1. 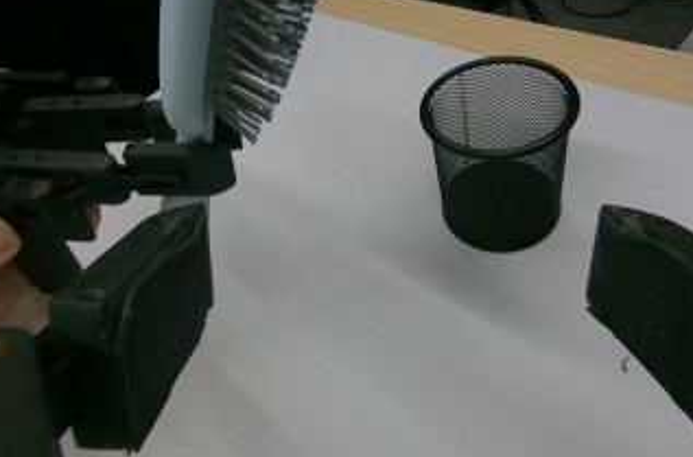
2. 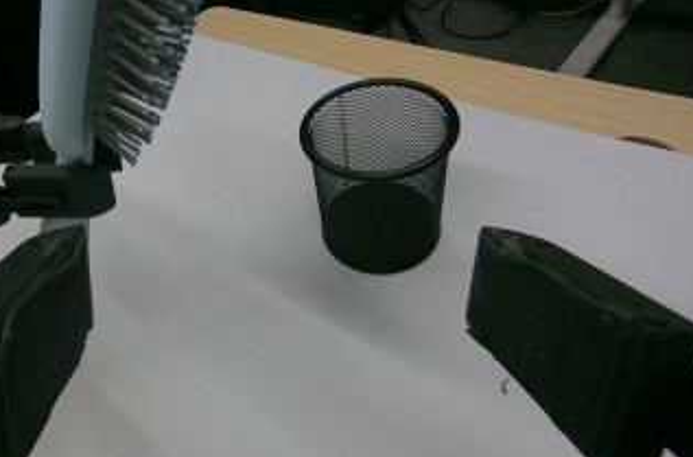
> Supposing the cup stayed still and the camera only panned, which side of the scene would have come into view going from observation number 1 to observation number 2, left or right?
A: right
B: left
A
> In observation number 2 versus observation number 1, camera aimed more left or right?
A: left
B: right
B
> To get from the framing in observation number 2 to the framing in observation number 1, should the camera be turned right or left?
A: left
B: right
A
